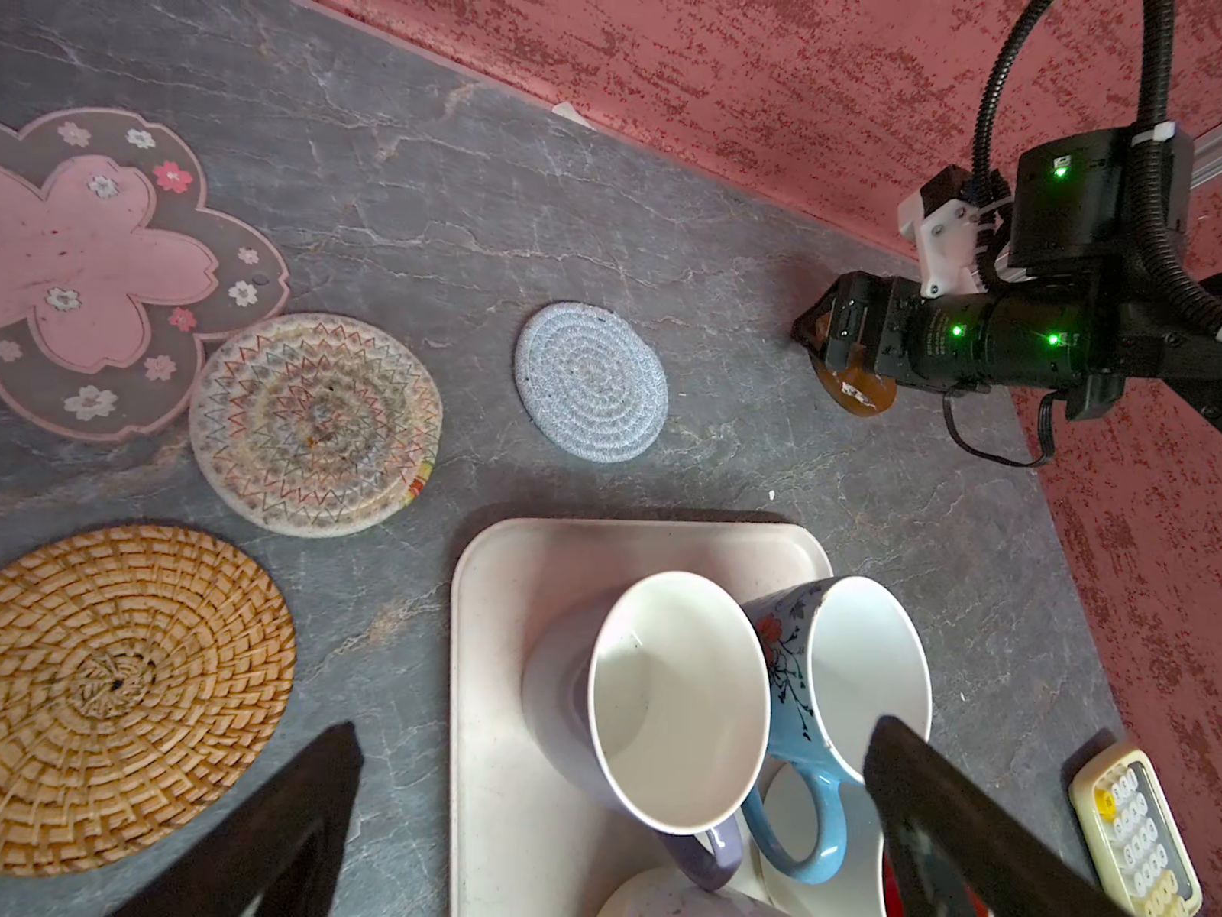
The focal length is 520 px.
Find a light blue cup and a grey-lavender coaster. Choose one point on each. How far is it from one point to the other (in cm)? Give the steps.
Light blue cup: pixel (861, 659), depth ≈ 26.1 cm
Grey-lavender coaster: pixel (593, 380), depth ≈ 33.2 cm
Offset across the image ≈ 19.7 cm
Depth offset = 33.2 − 26.1 = 7.1 cm
Distance = √(offset across the image² + depth offset²) = √(19.7² + 7.1²) = 20.9 cm
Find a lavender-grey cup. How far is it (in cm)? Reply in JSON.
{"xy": [677, 697], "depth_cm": 26.2}
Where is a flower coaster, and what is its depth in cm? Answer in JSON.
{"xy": [59, 254], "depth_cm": 21.9}
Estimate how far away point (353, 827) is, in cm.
21.1
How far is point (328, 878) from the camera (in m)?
0.084
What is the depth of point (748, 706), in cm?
22.3
